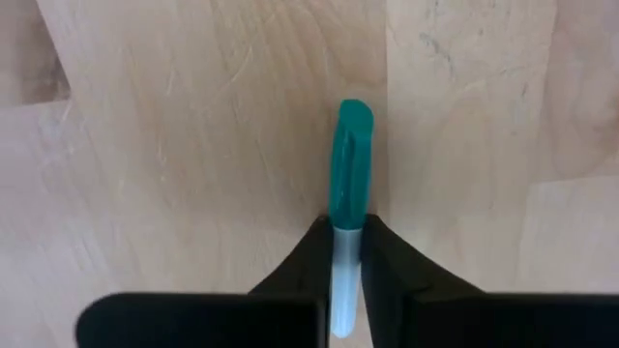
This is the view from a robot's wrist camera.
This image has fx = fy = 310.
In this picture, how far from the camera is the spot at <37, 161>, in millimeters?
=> 104 mm.
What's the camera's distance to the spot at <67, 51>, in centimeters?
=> 9.0 cm.
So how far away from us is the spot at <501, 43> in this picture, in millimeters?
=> 87 mm.
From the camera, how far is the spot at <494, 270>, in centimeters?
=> 11.9 cm.
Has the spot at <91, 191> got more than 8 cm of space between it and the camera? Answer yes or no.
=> Yes.
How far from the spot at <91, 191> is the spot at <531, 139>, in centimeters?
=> 14.7 cm.
